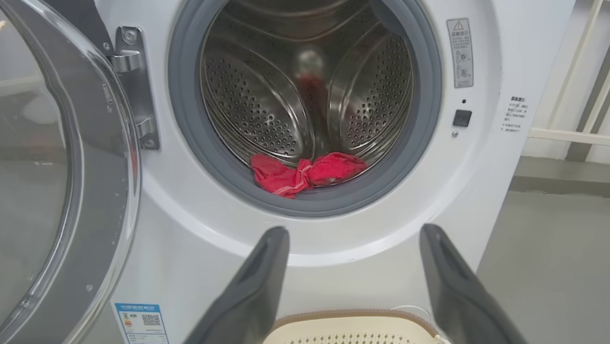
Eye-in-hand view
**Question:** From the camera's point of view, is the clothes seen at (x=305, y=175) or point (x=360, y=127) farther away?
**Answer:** point (x=360, y=127)

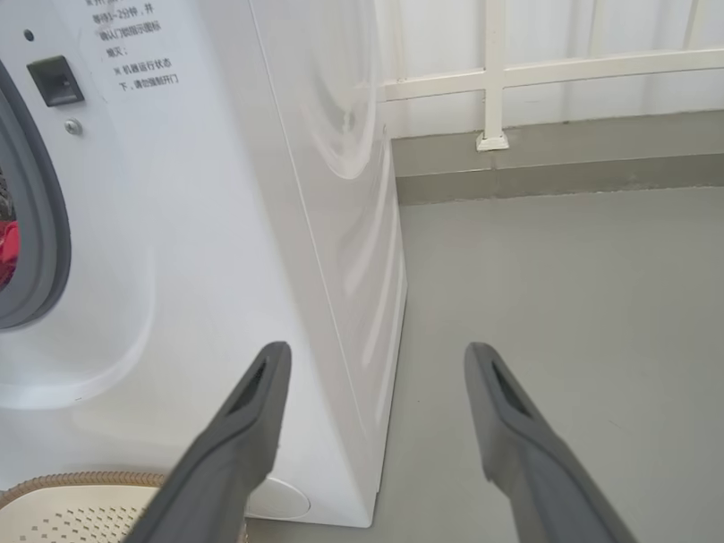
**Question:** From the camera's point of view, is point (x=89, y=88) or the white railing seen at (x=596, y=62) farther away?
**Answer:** white railing seen at (x=596, y=62)

